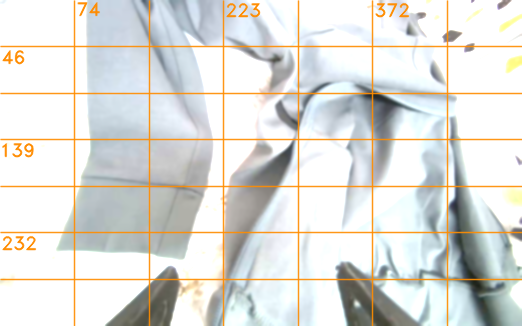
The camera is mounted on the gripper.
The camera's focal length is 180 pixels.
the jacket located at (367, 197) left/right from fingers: Right by 5.2 inches.
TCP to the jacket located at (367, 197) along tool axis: 4.6 inches.
